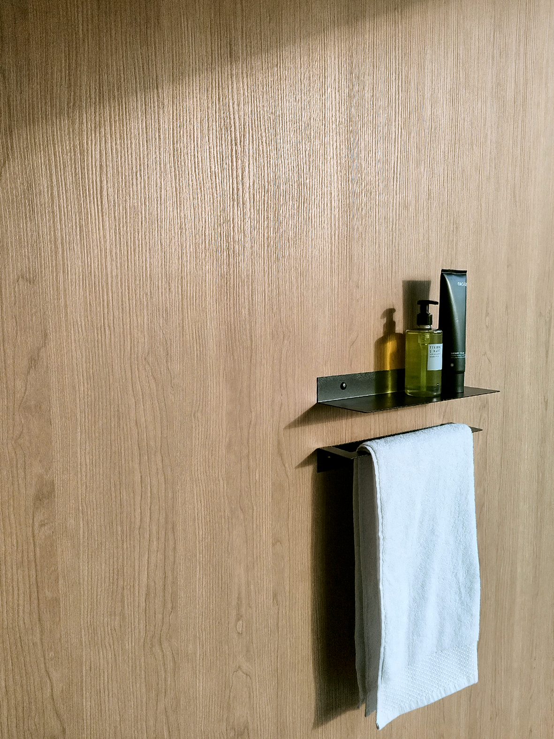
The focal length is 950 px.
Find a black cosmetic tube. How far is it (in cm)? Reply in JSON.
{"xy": [452, 329], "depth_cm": 157.3}
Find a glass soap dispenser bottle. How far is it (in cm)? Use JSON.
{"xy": [423, 355], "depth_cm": 153.9}
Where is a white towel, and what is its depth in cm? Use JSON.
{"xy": [416, 570], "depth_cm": 152.5}
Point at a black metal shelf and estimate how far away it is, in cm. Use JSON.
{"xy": [377, 392], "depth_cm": 155.5}
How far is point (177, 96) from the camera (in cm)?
130.0
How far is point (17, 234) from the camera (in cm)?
120.4
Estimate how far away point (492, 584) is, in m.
1.821
